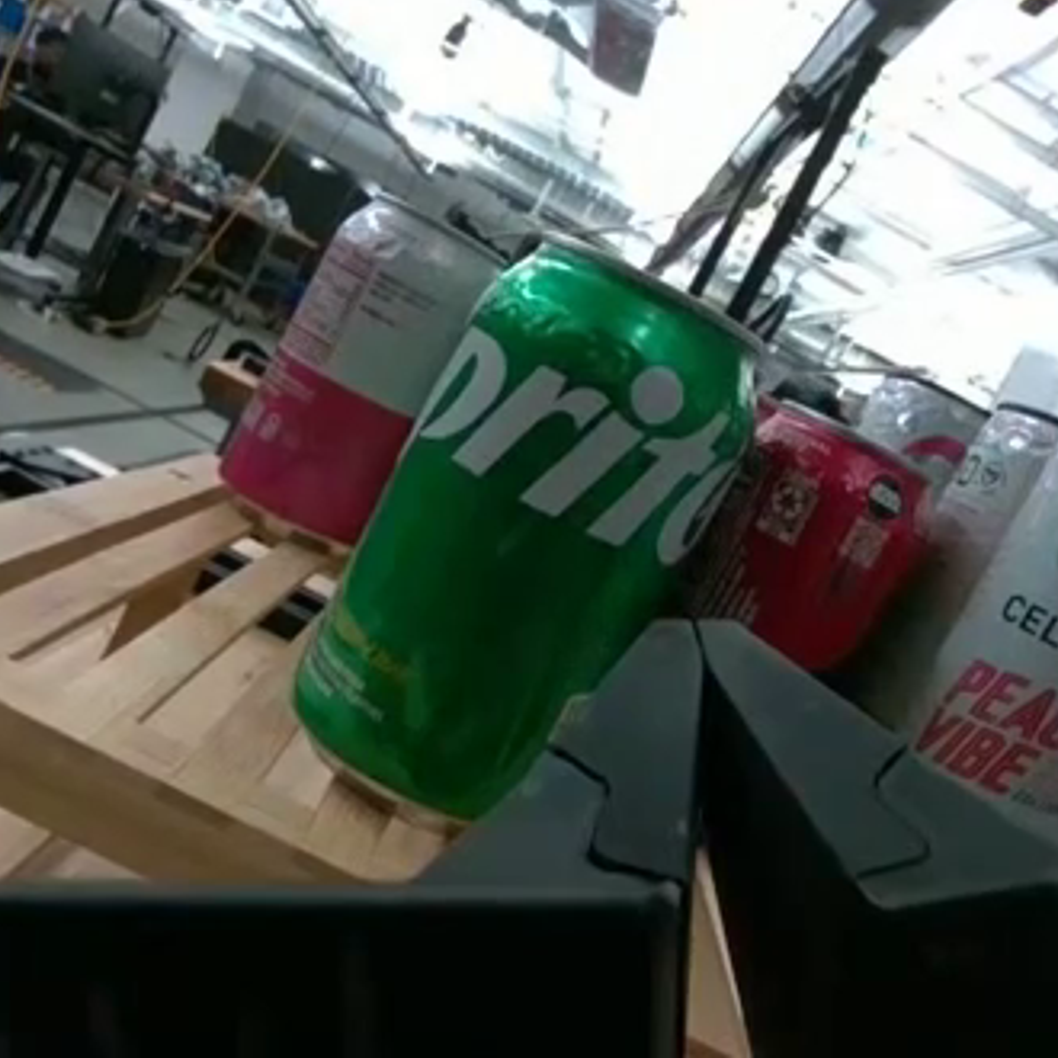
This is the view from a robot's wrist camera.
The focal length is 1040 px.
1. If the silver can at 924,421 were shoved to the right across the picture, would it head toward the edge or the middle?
the edge
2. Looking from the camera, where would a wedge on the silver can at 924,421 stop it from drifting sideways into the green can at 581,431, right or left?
left
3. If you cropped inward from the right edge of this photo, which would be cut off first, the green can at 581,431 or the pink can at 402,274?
the green can
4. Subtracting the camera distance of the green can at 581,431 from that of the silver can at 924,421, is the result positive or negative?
positive
